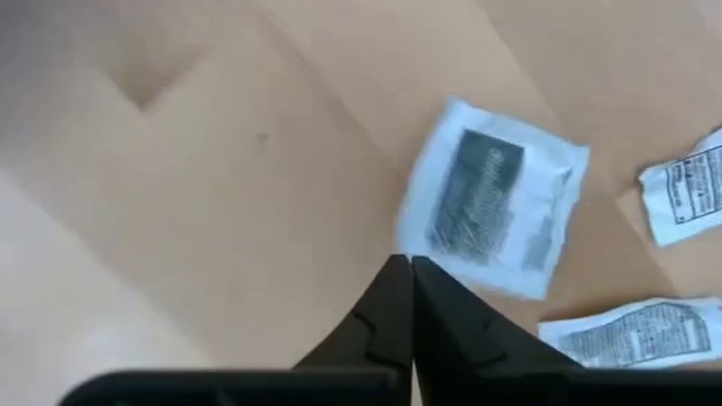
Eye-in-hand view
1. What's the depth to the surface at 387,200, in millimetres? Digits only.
137
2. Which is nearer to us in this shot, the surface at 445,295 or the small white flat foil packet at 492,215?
surface at 445,295
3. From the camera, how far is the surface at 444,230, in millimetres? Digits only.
138
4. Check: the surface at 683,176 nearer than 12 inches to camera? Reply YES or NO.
YES.
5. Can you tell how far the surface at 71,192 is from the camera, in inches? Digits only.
5.5
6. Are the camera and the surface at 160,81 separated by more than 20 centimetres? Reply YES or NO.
NO.
